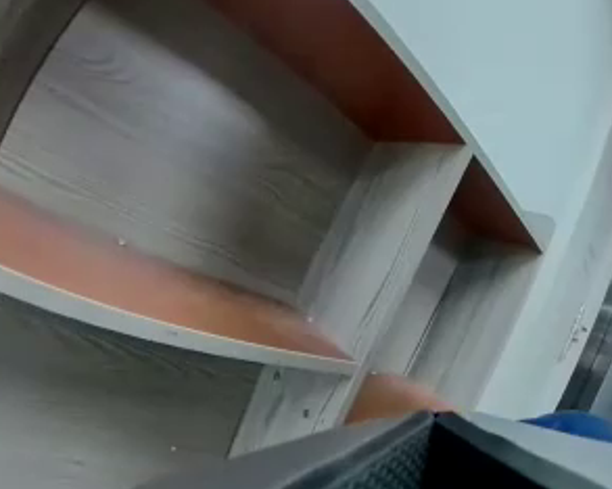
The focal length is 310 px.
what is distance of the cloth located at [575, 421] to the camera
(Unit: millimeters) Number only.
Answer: 110
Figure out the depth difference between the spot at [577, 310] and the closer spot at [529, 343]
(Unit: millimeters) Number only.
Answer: 296
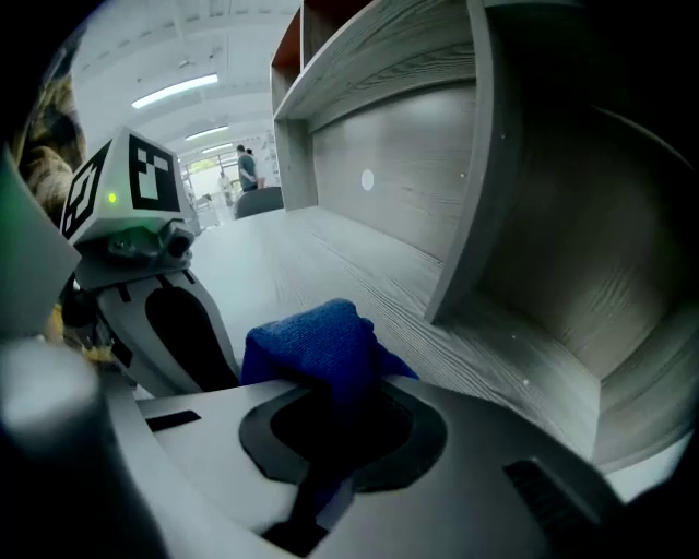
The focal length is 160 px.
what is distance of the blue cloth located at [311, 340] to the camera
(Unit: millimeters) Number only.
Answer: 87
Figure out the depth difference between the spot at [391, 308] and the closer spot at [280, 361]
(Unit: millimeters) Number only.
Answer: 95
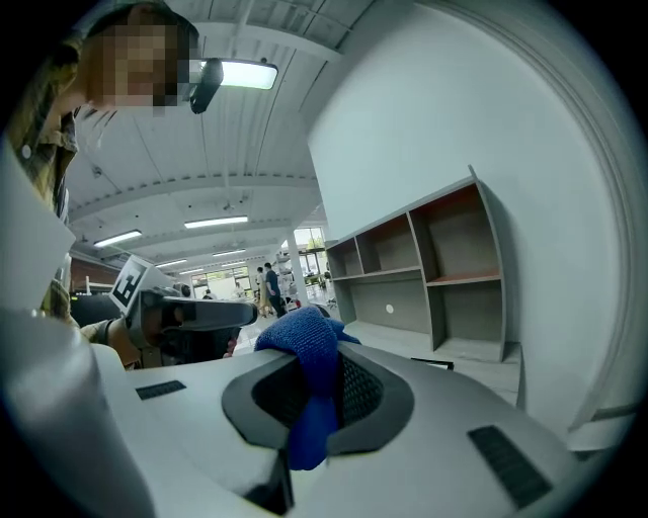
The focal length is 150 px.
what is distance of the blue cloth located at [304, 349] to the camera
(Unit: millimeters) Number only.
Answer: 83
